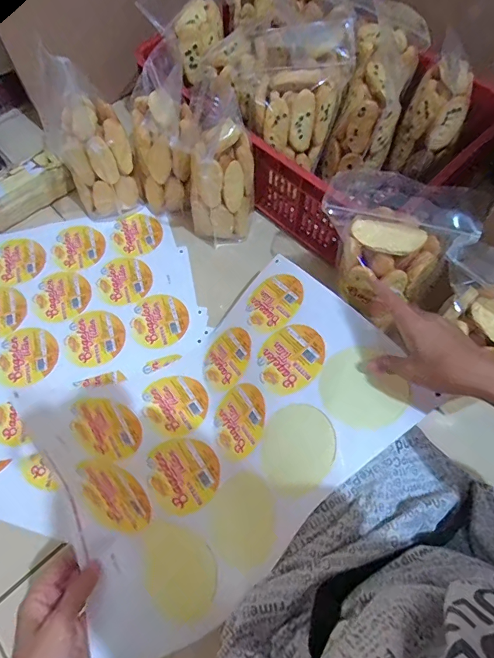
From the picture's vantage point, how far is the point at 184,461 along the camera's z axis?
54.0cm

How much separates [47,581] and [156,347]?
1.133 feet

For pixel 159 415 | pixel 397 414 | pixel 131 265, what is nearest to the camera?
pixel 397 414

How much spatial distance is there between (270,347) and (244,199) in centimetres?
27.0

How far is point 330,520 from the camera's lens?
1.399 feet

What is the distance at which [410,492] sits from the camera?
481mm

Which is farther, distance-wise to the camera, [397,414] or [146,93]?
[146,93]

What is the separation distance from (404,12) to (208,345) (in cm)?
62.1

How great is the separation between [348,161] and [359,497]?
22.51 inches

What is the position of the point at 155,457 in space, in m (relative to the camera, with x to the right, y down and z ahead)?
(-0.118, 0.165, 0.534)

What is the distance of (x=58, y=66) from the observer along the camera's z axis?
0.639 m

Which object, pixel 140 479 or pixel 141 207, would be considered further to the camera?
pixel 141 207

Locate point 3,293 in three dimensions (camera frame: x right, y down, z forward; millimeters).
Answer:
(-405, -59, 687)

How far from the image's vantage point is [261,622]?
0.387 meters

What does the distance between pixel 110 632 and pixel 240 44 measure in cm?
82.0

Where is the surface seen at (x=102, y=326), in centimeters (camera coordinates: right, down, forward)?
(-23.2, -0.4, 66.4)

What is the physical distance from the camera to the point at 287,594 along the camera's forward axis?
38.9 cm

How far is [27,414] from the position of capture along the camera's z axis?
45.7 centimetres

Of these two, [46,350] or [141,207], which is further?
[141,207]

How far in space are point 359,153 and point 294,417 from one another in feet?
1.614

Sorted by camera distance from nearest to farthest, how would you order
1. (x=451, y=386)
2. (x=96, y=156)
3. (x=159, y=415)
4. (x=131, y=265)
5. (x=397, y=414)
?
(x=451, y=386) < (x=397, y=414) < (x=159, y=415) < (x=96, y=156) < (x=131, y=265)

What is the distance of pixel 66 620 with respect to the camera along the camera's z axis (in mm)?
355

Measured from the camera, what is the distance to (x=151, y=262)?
725mm
